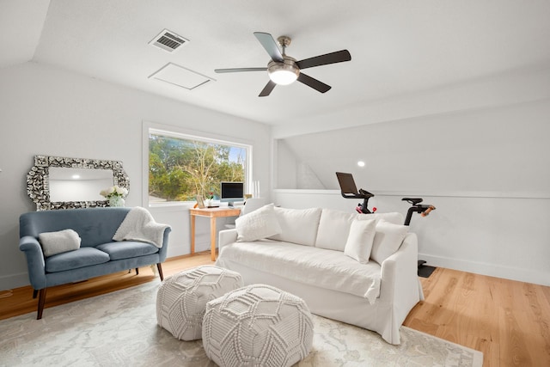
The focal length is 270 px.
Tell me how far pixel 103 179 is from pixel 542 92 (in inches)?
209

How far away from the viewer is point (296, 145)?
5.80m

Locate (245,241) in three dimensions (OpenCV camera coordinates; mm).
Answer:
(-344, 669, 3160)

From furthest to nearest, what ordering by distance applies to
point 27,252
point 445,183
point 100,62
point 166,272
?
point 445,183 → point 166,272 → point 100,62 → point 27,252

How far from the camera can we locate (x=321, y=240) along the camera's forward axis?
9.57 ft

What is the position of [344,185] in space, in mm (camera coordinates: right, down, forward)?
(955, 24, 3758)

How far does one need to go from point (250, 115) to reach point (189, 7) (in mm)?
3014

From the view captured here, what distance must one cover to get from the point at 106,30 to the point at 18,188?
199 centimetres

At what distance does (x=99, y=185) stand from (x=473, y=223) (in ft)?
16.1

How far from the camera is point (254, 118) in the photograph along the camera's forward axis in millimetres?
5223

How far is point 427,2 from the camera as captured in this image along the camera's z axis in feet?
6.46

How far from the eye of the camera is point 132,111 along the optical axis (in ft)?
12.4

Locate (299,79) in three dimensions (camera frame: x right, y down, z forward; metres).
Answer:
(0.23, -0.98, 2.56)

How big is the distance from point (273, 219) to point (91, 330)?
1.94 m

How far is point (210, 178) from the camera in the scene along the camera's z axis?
4922 millimetres

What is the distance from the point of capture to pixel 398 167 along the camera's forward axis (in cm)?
473

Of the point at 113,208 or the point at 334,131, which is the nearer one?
the point at 113,208

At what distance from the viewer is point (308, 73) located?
126 inches

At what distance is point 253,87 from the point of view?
144 inches

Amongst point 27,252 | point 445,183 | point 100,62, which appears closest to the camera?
point 27,252

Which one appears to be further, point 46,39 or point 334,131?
point 334,131

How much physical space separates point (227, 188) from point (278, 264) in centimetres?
244
